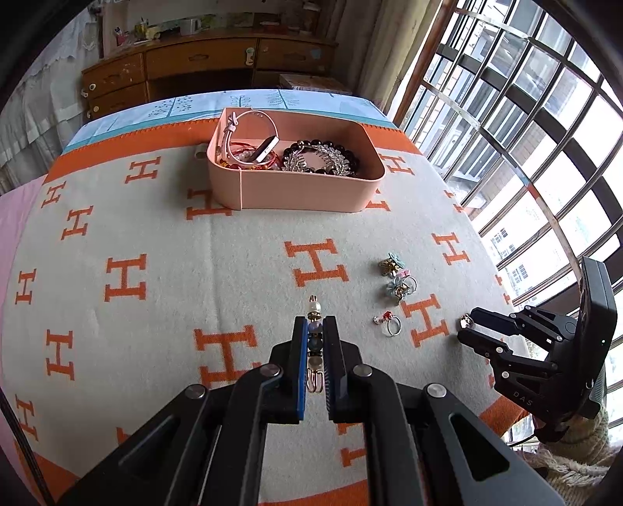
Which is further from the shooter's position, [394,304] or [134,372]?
[394,304]

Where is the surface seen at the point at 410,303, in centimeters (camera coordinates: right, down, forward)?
(9.3, 3.6, 20.6)

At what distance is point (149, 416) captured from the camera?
0.117m

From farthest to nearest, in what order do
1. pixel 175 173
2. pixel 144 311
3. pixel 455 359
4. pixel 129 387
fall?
1. pixel 175 173
2. pixel 455 359
3. pixel 144 311
4. pixel 129 387

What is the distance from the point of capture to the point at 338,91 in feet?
2.340

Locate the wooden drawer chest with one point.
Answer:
(203, 66)

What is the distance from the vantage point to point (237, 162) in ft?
0.735

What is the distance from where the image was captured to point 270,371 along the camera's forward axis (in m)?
0.078

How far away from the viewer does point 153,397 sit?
0.125 m

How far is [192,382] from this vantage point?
0.140 metres

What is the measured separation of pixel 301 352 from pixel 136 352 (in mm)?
141

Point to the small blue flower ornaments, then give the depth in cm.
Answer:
(396, 279), 20.5 cm

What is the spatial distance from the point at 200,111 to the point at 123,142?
0.458 ft

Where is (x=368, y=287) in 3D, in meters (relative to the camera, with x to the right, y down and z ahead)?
(0.052, 0.020, 0.205)

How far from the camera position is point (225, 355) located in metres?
0.155

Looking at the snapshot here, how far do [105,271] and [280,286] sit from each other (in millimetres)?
166

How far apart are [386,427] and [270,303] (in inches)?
5.49

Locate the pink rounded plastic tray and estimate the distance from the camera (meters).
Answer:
[300,192], 0.212 meters

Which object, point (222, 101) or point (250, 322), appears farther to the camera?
point (222, 101)

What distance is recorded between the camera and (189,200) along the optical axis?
0.214 metres
